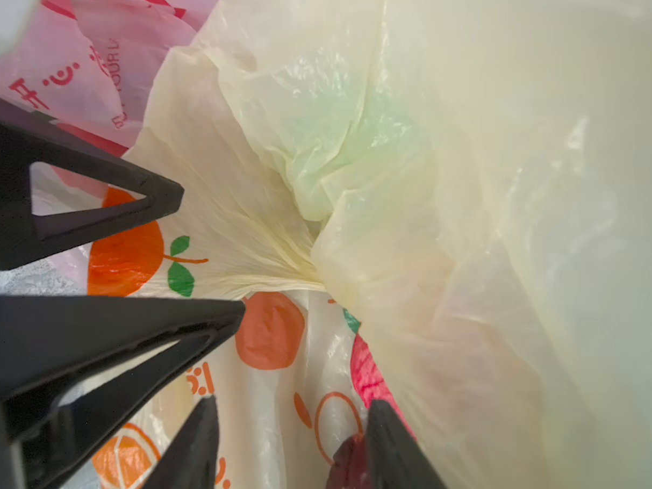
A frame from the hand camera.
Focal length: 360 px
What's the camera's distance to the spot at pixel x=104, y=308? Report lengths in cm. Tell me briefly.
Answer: Looks like 9.3 cm.
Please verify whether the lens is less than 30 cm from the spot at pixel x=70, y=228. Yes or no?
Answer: yes
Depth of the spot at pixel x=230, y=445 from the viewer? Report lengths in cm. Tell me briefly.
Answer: Roughly 18.2 cm from the viewpoint.
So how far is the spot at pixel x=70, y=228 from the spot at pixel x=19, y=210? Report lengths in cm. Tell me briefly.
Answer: My estimate is 2.0 cm.
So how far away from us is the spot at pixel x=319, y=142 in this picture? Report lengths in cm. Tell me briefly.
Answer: The camera is 13.3 cm from the spot at pixel x=319, y=142.
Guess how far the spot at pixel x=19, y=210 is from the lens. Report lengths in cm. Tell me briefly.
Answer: The depth is 13.4 cm.
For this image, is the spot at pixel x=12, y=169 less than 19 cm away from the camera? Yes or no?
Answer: yes
